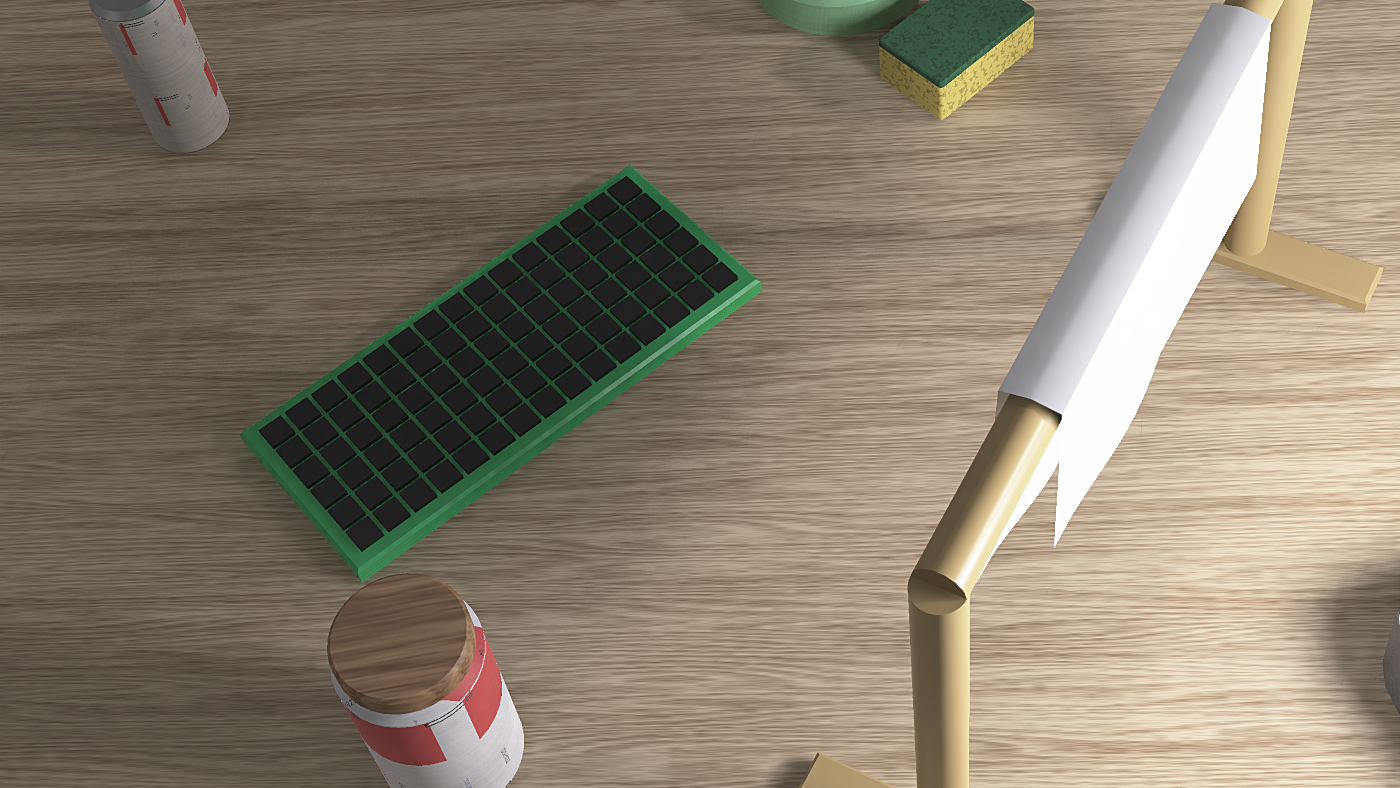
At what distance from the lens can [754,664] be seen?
1.14 meters

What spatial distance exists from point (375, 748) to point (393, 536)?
17.4 centimetres

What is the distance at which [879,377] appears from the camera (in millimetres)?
1238

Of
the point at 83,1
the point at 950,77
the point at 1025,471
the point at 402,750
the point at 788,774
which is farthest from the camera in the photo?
the point at 83,1

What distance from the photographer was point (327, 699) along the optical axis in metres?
1.16

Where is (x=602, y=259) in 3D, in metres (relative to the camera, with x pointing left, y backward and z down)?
(0.060, -1.288, -0.083)

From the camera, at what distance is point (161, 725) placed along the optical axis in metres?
1.16

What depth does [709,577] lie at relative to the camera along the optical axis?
1.17 metres

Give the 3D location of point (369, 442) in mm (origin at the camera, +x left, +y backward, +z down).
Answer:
(195, -1229, 29)

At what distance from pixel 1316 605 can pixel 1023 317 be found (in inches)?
9.71

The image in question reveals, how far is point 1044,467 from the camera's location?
1.03 metres

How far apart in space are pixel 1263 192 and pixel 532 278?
44.0cm

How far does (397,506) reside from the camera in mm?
1202

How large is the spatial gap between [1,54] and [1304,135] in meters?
0.89

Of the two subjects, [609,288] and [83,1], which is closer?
[609,288]

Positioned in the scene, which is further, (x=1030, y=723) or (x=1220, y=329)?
(x=1220, y=329)

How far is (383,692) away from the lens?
3.283ft
